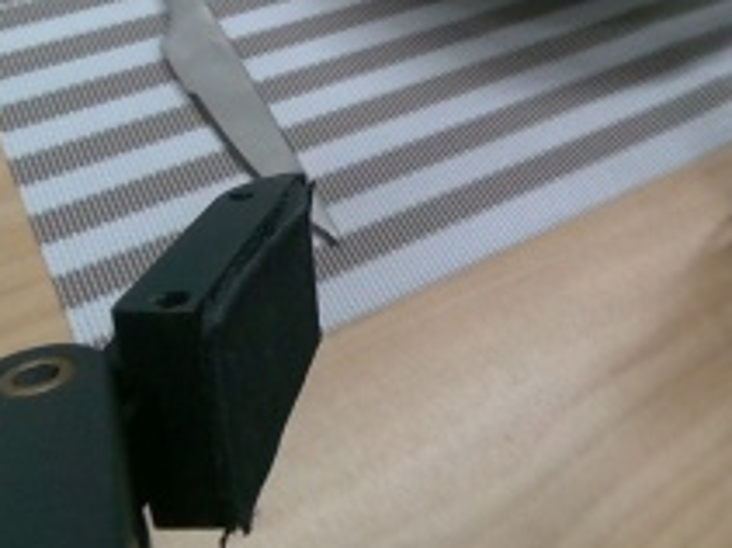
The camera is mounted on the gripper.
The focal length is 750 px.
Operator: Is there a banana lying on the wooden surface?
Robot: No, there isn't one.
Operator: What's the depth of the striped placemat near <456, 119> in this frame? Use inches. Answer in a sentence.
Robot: The striped placemat near <456, 119> has a depth from the camera of 9.6 inches.
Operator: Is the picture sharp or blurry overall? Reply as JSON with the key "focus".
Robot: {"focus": "blurry"}
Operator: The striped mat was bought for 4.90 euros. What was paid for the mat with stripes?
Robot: 4.90 euros
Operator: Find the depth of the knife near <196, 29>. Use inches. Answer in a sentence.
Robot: The distance between the lens and the knife near <196, 29> is 10.3 inches.
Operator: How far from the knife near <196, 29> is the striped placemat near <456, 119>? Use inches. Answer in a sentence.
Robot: The vector from the striped placemat near <456, 119> to the knife near <196, 29> has a length of 3.7 inches.
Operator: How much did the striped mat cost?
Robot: I can't tell the mat's price from the photo.
